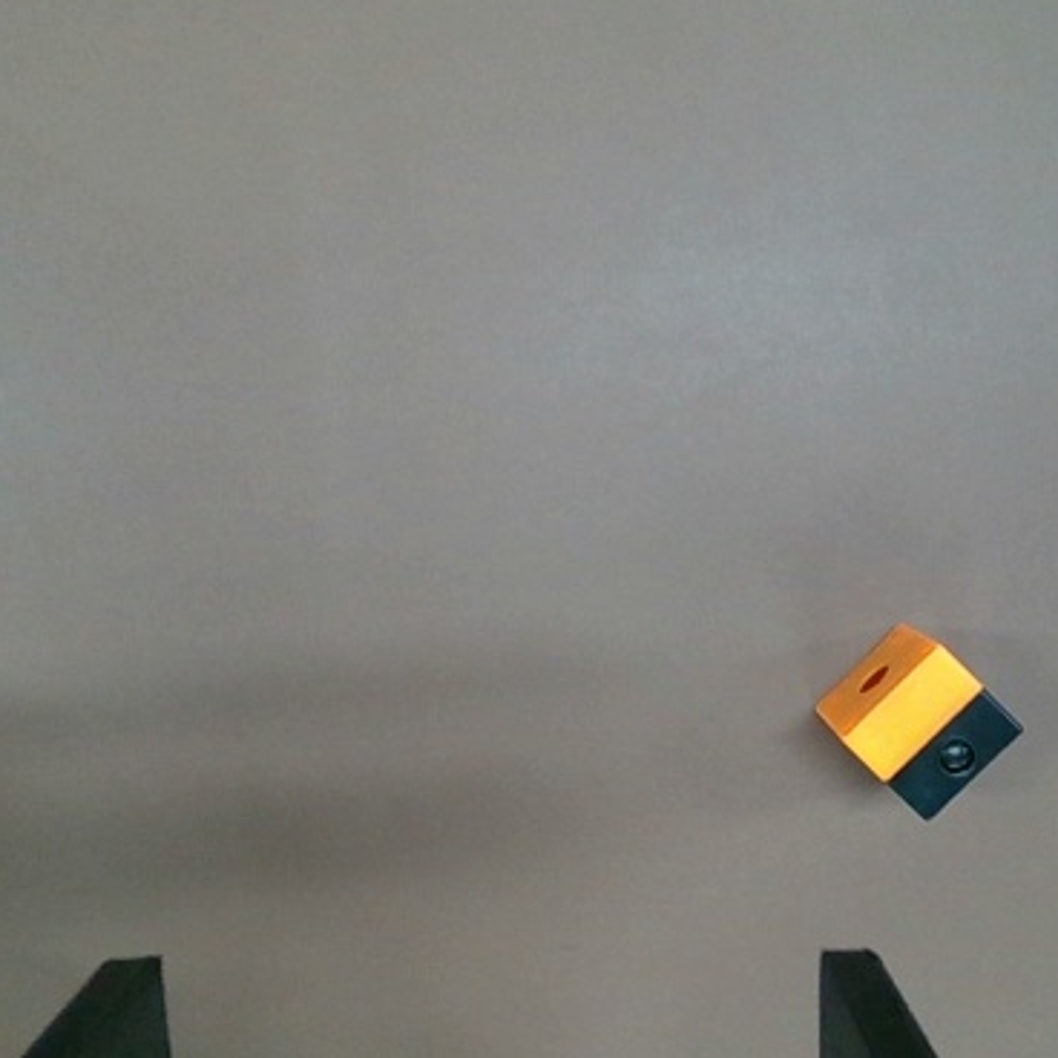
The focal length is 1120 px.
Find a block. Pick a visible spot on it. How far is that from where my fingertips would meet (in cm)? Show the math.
Where the fingertips would meet: at (493, 973), depth ≈ 16.4 cm
Block: at (909, 708), depth ≈ 57.4 cm
Forward = object depth - fingertip depth = 57.4 - 16.4 = 41.0 cm
Right of the fingertips ≈ 18.8 cm
Down from the fingertips ≈ 1.3 cm
Total distance = sqrt(forward^2 + right^2 + down^2) = sqrt(41.0^2 + 18.8^2 + 1.3^2) = 45.1 cm
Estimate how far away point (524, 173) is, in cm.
62.1
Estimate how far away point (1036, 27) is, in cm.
60.7
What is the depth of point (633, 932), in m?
0.668
